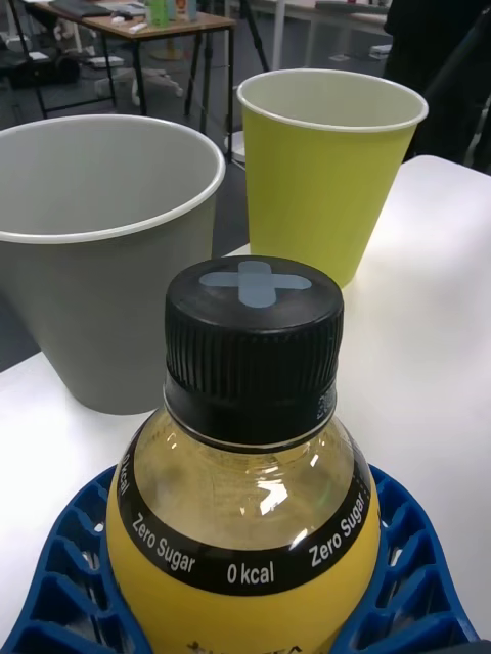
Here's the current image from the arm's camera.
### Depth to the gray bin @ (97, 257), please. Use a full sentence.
The distance between the lens and the gray bin @ (97, 257) is 0.247 metres.

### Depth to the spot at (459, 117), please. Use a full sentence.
The distance between the lens and the spot at (459, 117) is 1.273 metres.

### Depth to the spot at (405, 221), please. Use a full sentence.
The distance between the lens and the spot at (405, 221) is 0.702 metres.

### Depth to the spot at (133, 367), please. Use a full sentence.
The distance between the lens and the spot at (133, 367) is 0.352 metres.

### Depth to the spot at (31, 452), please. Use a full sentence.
The distance between the lens and the spot at (31, 452) is 0.380 metres.

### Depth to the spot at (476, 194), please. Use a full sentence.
The distance between the lens and the spot at (476, 194) is 0.782 metres.

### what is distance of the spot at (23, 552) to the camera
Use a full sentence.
The depth of the spot at (23, 552) is 0.321 metres.

